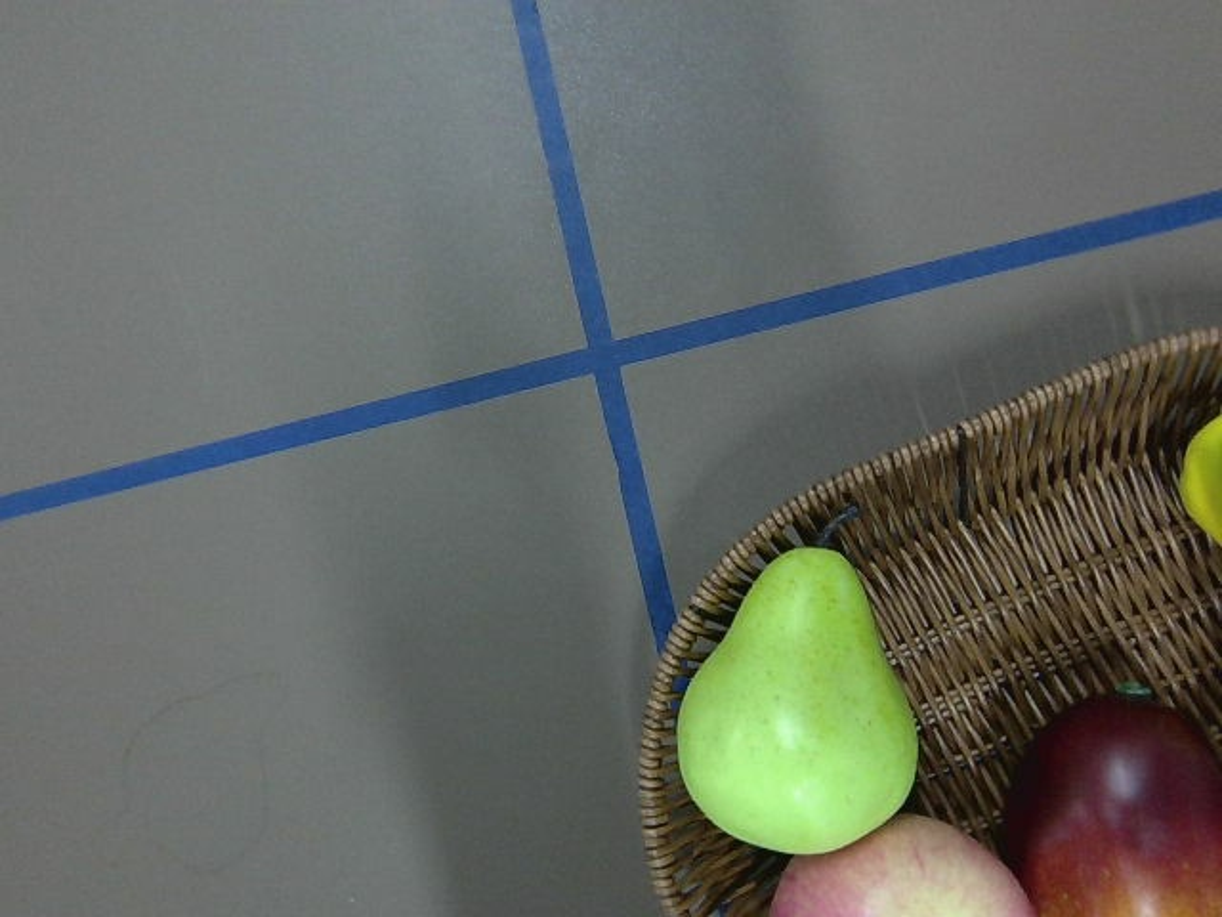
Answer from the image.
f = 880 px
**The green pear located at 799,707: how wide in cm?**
7.0cm

